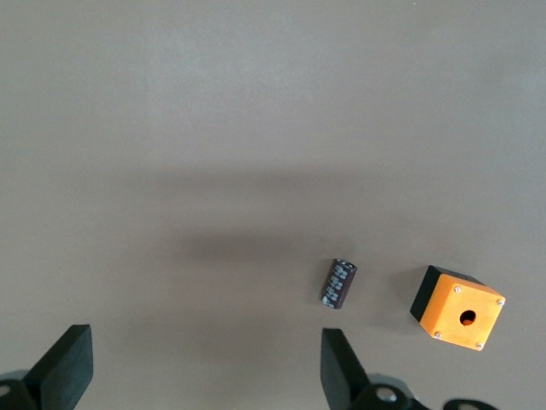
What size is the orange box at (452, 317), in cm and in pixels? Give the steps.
True size ≈ 9.0 cm
Edges: (442, 340), (470, 278)
Apparent size = √((470 − 442)² + (340 − 278)²) = 68 px
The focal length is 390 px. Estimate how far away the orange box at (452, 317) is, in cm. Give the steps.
Depth = focal length × true size ÷ apparent size = 390 × 9.0 ÷ 68 = 51.6 cm
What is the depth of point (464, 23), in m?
0.477
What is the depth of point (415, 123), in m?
0.501
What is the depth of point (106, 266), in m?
0.538
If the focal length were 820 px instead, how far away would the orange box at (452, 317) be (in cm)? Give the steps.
Depth = focal length × true size ÷ apparent size = 820 × 9.0 ÷ 68 = 108.5 cm
